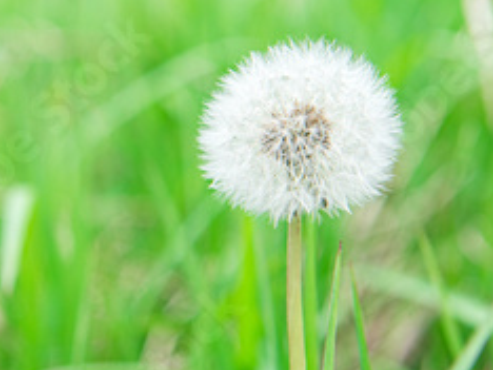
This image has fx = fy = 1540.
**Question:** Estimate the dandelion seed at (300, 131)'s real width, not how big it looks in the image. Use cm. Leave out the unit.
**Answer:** 5

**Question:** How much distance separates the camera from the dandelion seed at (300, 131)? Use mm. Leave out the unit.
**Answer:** 349

